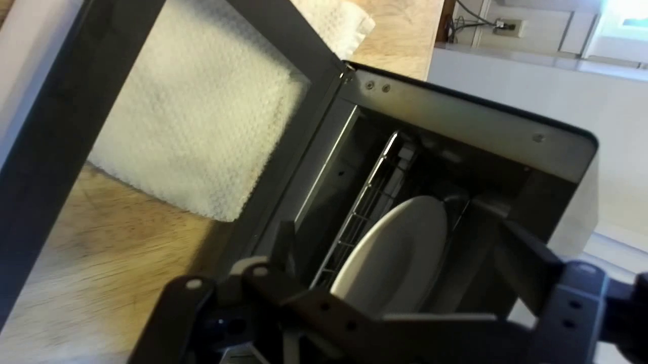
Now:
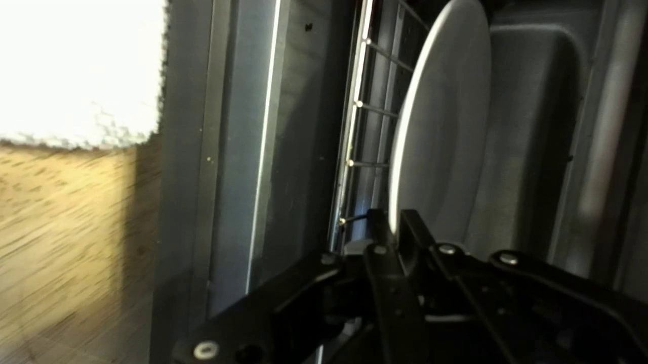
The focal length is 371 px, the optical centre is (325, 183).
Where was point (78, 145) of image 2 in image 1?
[200, 215]
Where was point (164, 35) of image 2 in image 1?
[258, 176]
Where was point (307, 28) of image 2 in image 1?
[339, 174]
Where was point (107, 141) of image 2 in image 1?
[213, 218]
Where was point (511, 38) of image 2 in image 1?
[483, 213]
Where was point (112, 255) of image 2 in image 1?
[186, 266]
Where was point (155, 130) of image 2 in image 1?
[236, 218]
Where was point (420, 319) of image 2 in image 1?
on the gripper
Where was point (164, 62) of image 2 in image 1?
[253, 188]
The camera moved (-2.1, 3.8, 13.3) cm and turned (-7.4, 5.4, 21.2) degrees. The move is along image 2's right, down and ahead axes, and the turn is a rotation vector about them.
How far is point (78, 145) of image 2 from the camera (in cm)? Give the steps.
In image 1: (200, 215)
Lens distortion: small
With the camera's turn undone = (200, 215) rotated by (7.4, -5.4, -21.2) degrees = (174, 219)
Disparity in x = 174 - 78 = 96 px
Pixels from centre = 174 - 325 = -151 px
Depth = (focal length · move right - pixels from centre · move ahead) / disparity = (371 · (-2.1) - (-151) · 13.3) / 96 = (-779.1 - (-2008.3)) / 96 = 1229.2 / 96 = 12.8 cm
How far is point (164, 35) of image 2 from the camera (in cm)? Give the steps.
In image 1: (258, 176)
Lens distortion: small
With the camera's turn undone = (258, 176) rotated by (7.4, -5.4, -21.2) degrees = (215, 160)
Disparity in y = 160 - 35 = 125 px
Pixels from centre = 160 - 183 = -23 px
Depth = (focal length · move down - pixels from centre · move ahead) / disparity = (371 · 3.8 - (-23) · 13.3) / 125 = (1409.8 - (-305.9)) / 125 = 1715.7 / 125 = 13.7 cm
